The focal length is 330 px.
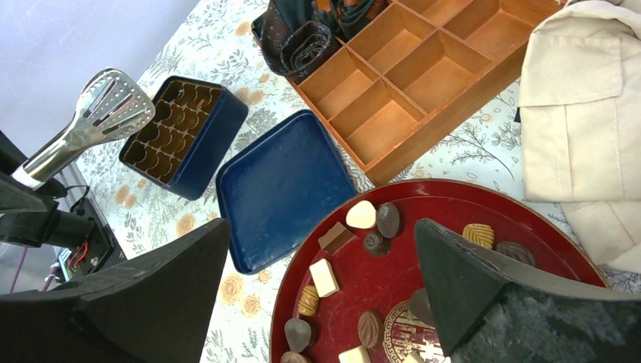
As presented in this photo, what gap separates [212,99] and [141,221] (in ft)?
0.81

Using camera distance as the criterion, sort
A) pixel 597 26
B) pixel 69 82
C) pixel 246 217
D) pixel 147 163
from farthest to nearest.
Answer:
pixel 69 82, pixel 147 163, pixel 246 217, pixel 597 26

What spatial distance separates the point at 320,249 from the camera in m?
0.38

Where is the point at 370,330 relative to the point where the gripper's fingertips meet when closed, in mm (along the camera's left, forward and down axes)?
(-45, 158, 118)

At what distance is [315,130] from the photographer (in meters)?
0.46

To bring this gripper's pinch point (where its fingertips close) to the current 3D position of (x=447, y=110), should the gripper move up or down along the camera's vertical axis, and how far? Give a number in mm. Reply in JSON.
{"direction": "up", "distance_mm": 95}

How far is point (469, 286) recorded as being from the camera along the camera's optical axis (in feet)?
0.31

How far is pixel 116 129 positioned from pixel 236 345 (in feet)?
0.91

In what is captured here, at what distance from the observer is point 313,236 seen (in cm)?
36.9

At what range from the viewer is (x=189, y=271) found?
0.345ft

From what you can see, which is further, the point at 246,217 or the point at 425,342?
the point at 246,217

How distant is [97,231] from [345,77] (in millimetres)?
527

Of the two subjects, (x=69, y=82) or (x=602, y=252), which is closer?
(x=602, y=252)

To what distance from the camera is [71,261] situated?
60.7 centimetres

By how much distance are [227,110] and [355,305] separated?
35.5 centimetres

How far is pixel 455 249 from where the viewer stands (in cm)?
10.4

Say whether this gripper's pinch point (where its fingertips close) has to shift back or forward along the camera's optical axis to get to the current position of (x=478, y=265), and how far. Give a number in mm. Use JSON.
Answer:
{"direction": "back", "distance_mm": 60}

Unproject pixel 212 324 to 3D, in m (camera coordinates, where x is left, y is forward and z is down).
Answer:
(0.142, 0.416, 0.178)

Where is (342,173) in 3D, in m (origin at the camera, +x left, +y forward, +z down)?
(-0.023, 0.409, -0.015)

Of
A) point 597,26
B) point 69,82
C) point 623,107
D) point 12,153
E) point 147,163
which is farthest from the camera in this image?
point 69,82

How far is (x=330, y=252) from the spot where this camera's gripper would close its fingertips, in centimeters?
22.6

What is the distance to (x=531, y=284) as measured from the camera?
0.234 ft

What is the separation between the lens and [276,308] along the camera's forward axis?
35.3 centimetres

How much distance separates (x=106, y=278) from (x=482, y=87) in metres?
0.36

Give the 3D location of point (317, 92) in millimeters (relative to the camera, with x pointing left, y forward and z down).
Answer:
(9, 458, -130)

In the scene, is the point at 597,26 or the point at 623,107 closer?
the point at 623,107

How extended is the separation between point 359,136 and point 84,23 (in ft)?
2.30
